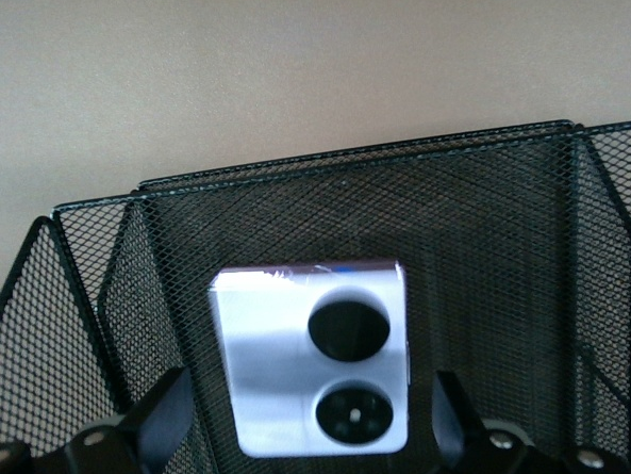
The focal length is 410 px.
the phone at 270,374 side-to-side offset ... left: 0.018 metres
